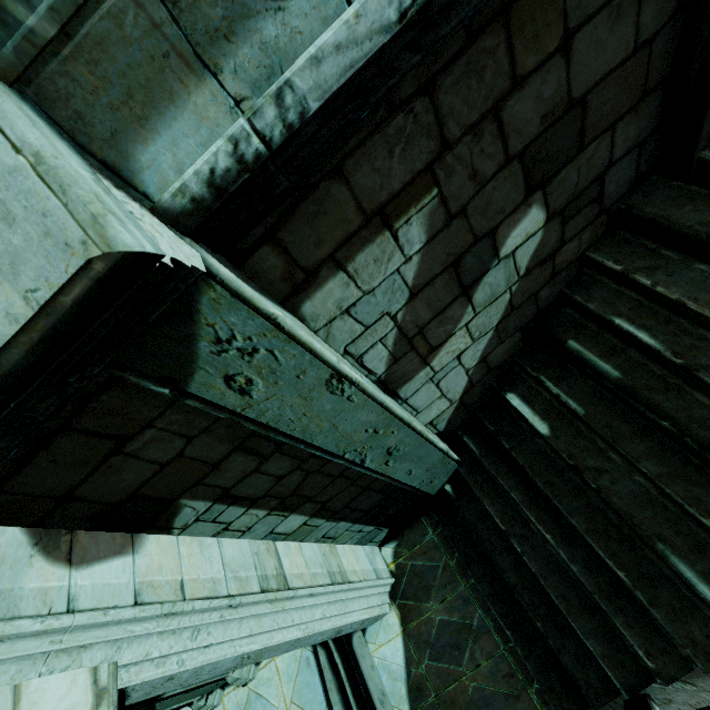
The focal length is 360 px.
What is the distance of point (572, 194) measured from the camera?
2426 mm

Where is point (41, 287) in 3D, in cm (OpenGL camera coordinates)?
(-67, 14, -75)

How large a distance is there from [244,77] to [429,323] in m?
1.88

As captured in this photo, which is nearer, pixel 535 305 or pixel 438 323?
pixel 438 323

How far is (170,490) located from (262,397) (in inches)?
47.3

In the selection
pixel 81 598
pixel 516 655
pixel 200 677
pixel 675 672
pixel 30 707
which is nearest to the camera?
pixel 30 707

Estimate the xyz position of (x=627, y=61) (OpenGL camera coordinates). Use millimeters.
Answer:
(1484, 1599, -1935)

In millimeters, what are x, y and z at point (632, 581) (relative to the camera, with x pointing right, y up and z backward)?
(2188, -1786, -2795)

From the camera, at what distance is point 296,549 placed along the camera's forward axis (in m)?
3.48

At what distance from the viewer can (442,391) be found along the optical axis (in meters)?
3.38

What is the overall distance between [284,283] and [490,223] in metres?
1.37

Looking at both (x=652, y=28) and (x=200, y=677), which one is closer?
(x=652, y=28)

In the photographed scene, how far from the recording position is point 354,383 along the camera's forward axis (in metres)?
2.24

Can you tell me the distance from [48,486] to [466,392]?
3325 millimetres

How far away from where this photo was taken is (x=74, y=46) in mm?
883

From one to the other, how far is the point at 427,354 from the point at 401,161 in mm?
1535

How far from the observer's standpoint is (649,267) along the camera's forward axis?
2678mm

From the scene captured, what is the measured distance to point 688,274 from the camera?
2.53 m

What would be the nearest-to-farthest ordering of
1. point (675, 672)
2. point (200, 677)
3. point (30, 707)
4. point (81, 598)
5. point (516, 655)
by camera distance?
point (30, 707), point (81, 598), point (200, 677), point (675, 672), point (516, 655)

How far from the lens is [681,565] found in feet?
8.30

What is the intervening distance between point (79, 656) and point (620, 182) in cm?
438

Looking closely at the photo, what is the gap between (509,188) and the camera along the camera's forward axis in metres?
2.13

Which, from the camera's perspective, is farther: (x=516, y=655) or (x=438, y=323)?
(x=516, y=655)
